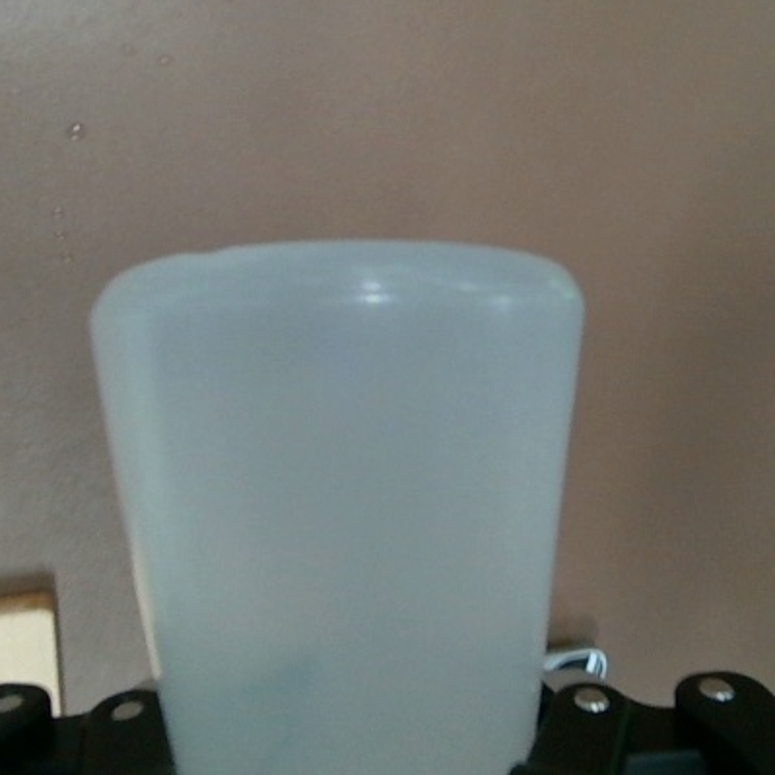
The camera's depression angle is 59 deg.
